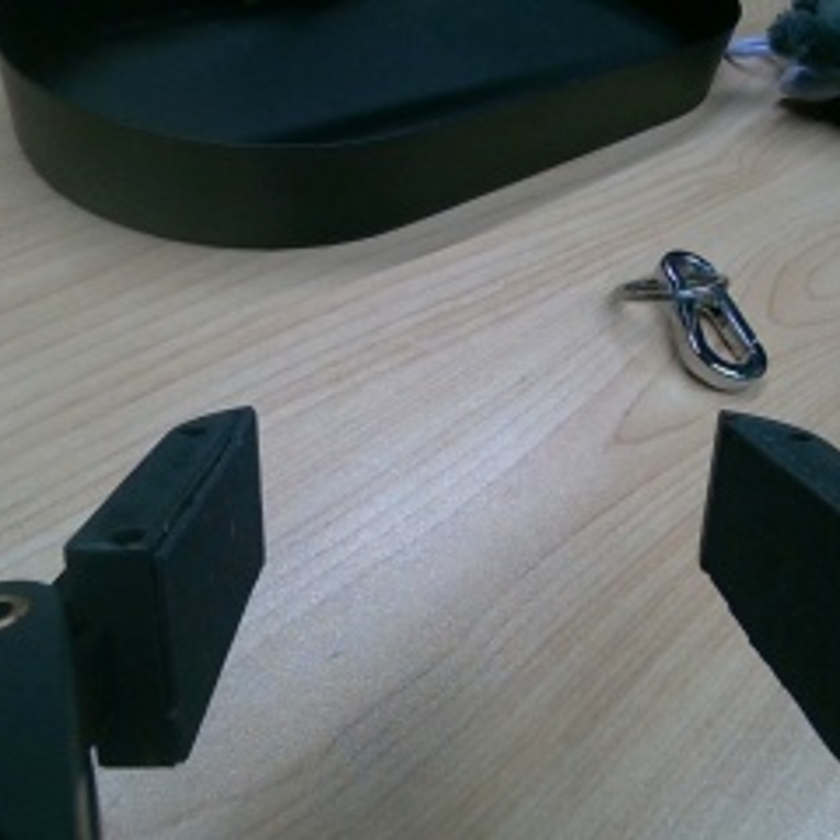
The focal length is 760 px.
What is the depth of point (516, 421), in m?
0.177
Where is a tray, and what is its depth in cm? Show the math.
Location: (239, 124)
Edges: (15, 124), (656, 124)
Size in pixels = 656 - 15 = 641 px
Physical size: about 21.7 cm
Distance from the camera = focal length * physical size / size in pixels = 760 * 21.7 / 641 = 25.7 cm
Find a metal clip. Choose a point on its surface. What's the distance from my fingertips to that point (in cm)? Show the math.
Where the fingertips would meet: pixel (482, 464), depth: about 11.2 cm
Metal clip: pixel (687, 285), depth: about 20.4 cm
Forward = object depth - fingertip depth = 20.4 - 11.2 = 9.2 cm
Right of the fingertips: about 6.4 cm
Down from the fingertips: about -4.3 cm
Total distance = sqrt(forward^2 + right^2 + down^2) = sqrt(9.2^2 + 6.4^2 + (-4.3)^2) = 12.0 cm
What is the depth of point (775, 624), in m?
0.083
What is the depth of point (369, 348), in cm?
18.8
